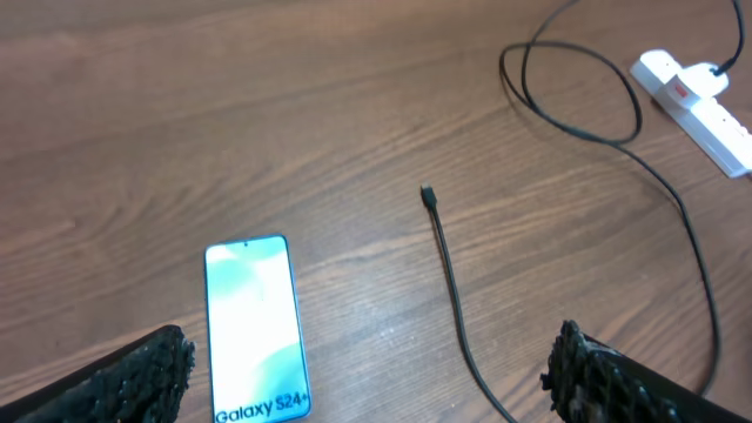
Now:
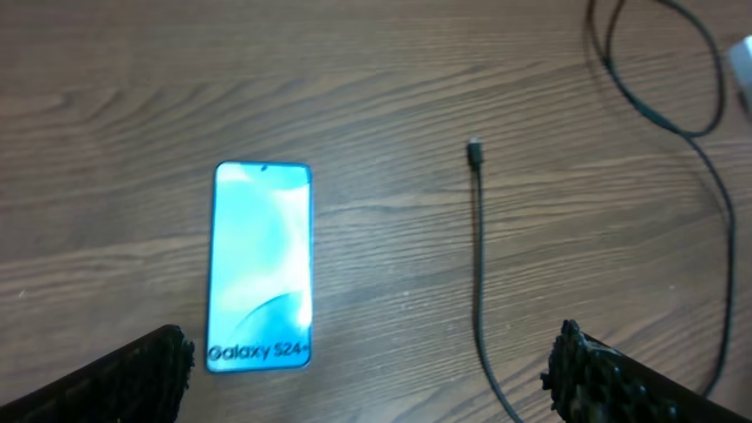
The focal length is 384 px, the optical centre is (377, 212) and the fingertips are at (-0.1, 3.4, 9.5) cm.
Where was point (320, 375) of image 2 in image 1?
out of view
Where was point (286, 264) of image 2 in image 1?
[275, 324]
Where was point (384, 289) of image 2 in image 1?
[371, 330]
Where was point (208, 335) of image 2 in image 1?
[214, 402]
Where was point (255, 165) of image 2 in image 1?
[237, 243]
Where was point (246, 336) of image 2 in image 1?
[248, 397]
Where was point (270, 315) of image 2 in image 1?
[268, 373]
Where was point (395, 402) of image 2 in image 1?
out of view
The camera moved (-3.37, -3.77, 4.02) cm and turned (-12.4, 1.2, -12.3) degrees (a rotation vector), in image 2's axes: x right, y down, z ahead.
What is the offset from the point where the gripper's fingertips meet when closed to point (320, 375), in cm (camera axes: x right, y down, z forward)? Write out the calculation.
Same point in image 1: out of view, so can't triangulate
Depth ≈ 29.2 cm
Right of the camera = (x - centre x) × depth / focal length = (320 - 377) × 29.2 / 384 = -4.3 cm
Down from the camera = (y - centre y) × depth / focal length = (375 - 212) × 29.2 / 384 = 12.4 cm
From the fingertips = (right, down, depth) - fingertips = (-4.3, 12.4, 29.2) - (-0.1, 3.4, 9.5) = (-4.2, 9.0, 19.7) cm
Between the fingers? no
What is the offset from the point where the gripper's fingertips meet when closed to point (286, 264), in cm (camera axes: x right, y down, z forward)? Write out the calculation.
Same point in image 1: (275, 324)
Lens distortion: small
With the camera's turn undone = (275, 324) rotated by (12.4, -1.2, 12.3) degrees = (258, 215)
Shift in y = 215 - 264 = -49 px
Pixels from centre = 215 - 212 = 3 px
Depth = (focal length × move down - pixels from centre × move ahead) / shift = (384 × (-3.77) - 3 × 4.02) / (-49) = (-1447.68 - 12.06) / (-49) = -1459.74 / (-49) = 29.8 cm
Right of the camera = (x - centre x) × depth / focal length = (286 - 377) × 29.8 / 384 = -7.1 cm
Down from the camera = (y - centre y) × depth / focal length = (264 - 212) × 29.8 / 384 = 4.0 cm
From the fingertips = (right, down, depth) - fingertips = (-7.1, 4.0, 29.8) - (-0.1, 3.4, 9.5) = (-7.0, 0.6, 20.3) cm
Between the fingers? no
